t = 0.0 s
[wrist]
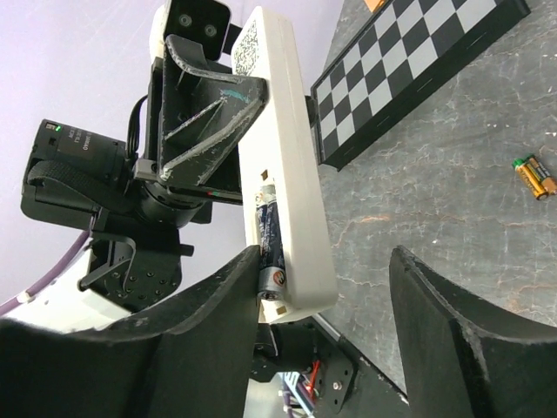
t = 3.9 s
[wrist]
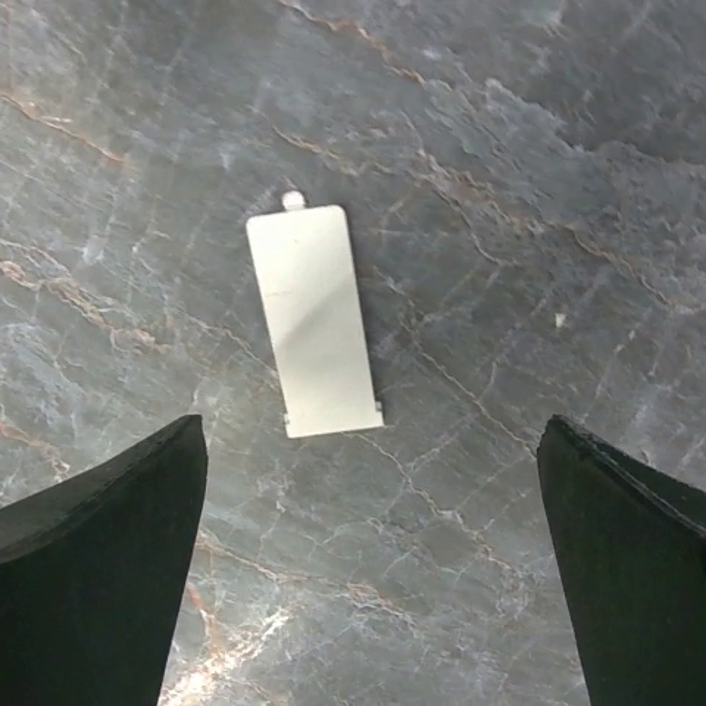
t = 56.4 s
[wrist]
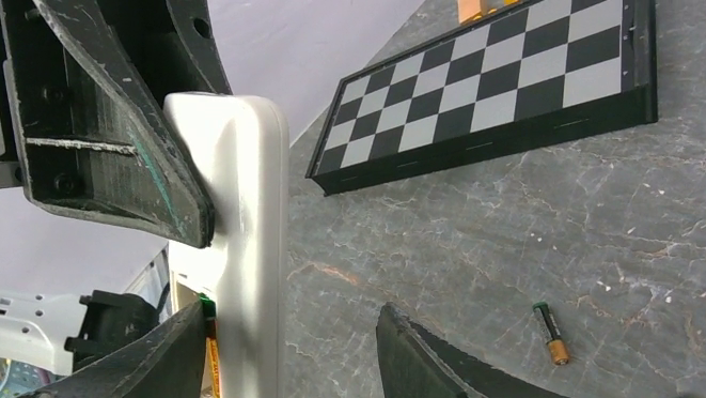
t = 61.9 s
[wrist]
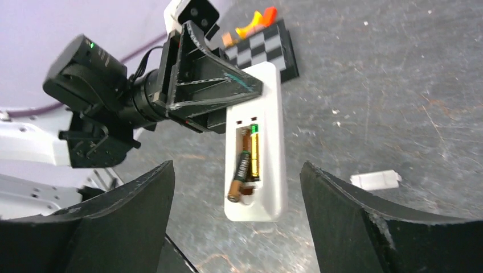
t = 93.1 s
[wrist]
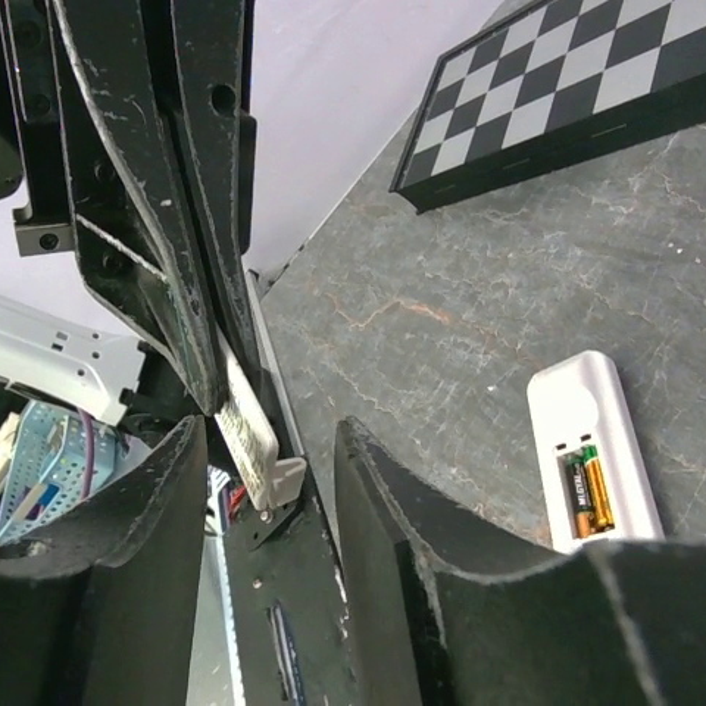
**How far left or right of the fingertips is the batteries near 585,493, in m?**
0.152 to the right

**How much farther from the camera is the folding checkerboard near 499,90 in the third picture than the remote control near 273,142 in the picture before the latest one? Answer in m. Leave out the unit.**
0.207

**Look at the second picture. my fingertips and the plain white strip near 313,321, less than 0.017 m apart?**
nope

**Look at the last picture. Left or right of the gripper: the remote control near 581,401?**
right

